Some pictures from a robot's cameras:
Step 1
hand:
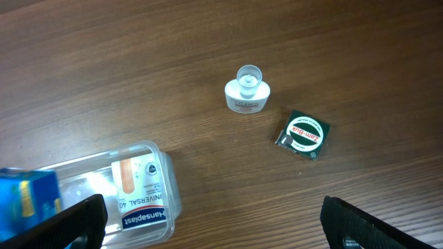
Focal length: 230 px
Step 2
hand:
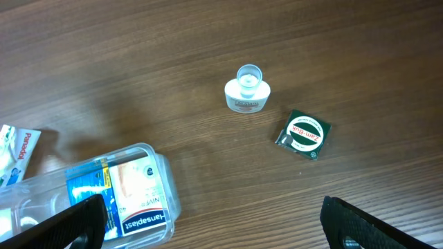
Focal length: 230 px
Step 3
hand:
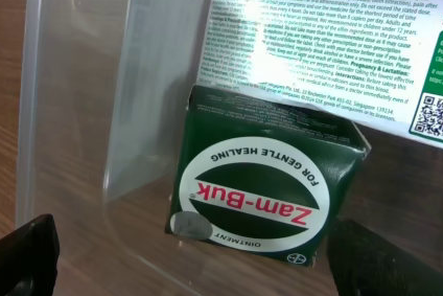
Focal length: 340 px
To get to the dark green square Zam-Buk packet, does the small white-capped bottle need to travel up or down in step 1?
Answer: down
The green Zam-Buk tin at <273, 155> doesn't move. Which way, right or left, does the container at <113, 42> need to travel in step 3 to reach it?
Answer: right
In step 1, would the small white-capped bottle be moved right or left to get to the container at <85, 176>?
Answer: left
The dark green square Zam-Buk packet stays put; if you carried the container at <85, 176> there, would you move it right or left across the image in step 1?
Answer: right
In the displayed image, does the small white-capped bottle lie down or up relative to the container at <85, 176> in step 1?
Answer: up
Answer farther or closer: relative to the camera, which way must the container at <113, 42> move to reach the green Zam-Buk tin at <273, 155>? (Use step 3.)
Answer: closer
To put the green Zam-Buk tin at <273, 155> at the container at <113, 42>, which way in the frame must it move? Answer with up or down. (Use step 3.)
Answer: up
